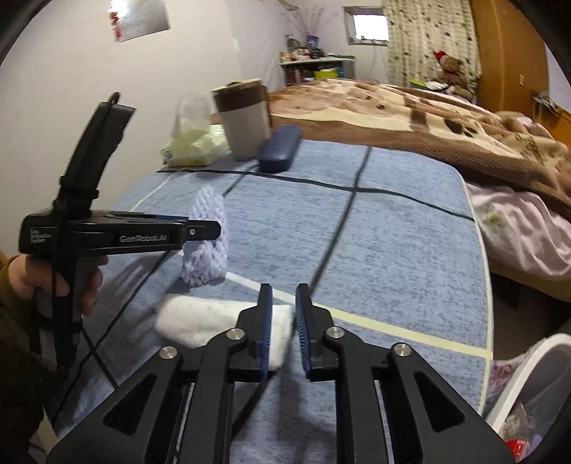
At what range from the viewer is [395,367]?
0.057m

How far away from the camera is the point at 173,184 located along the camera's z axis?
34.3 cm

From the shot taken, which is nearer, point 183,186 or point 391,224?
point 391,224

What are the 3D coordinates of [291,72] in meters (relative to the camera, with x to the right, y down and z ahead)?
(0.125, -1.769, 1.895)

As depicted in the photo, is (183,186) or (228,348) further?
(183,186)

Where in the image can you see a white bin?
(528, 378)

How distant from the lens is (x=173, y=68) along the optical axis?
99.7cm

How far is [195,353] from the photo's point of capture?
0.069 meters

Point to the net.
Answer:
(209, 246)

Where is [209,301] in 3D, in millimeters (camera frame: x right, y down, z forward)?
(-51, 47, 150)

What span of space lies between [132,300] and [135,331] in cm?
3.8

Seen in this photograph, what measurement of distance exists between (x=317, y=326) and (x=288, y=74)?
8.416ft

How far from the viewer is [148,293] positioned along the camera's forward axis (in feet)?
0.605

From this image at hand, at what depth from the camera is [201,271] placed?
180 millimetres

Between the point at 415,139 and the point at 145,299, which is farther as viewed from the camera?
the point at 415,139

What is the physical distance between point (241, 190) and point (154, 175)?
0.853ft

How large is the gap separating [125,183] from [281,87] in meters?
1.849

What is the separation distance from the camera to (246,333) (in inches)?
3.14

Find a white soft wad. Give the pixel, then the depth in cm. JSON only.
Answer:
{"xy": [200, 321], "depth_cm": 13.6}

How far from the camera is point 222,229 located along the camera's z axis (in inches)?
8.02
